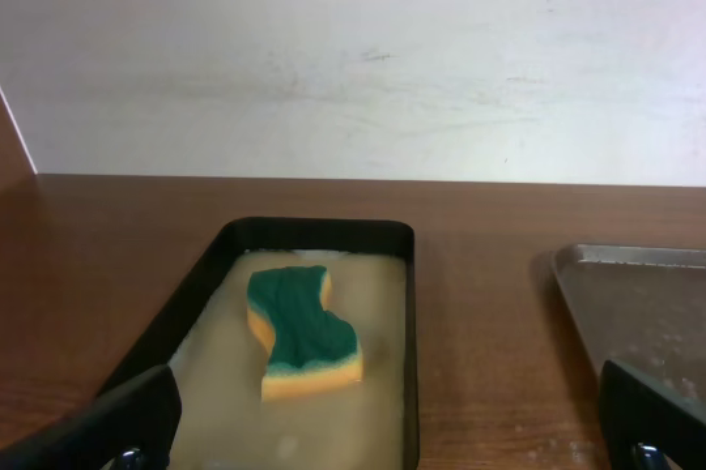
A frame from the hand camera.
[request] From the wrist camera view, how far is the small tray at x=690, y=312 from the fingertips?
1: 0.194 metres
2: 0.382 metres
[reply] 2
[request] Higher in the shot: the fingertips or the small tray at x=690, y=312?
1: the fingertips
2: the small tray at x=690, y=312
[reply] 2
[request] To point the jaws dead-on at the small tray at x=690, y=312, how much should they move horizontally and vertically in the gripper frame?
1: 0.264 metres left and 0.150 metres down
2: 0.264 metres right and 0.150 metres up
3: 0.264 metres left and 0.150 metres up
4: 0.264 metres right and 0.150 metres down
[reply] 4
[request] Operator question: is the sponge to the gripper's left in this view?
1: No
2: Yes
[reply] 2
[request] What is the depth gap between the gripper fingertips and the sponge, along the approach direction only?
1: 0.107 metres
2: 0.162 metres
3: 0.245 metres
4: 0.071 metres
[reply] 2
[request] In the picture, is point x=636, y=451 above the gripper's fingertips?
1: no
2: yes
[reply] 1
